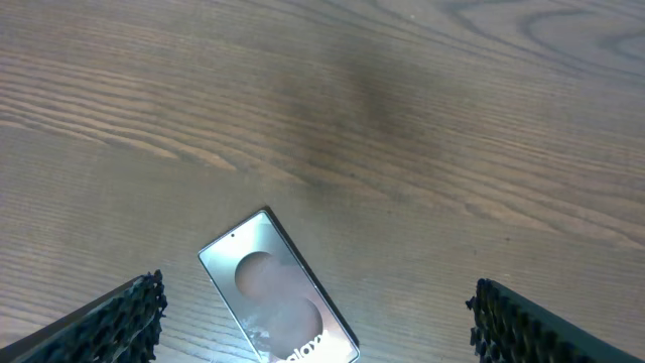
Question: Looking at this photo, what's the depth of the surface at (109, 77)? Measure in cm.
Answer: 35.1 centimetres

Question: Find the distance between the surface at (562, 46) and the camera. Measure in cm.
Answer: 39.6 centimetres

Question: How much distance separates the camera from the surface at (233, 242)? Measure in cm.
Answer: 31.1 centimetres

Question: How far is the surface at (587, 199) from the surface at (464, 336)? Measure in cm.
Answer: 20.3 centimetres

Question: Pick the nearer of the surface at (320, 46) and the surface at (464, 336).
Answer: the surface at (464, 336)

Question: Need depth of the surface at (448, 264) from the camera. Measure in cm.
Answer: 32.8 centimetres

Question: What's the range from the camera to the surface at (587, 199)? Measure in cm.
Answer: 35.3 centimetres

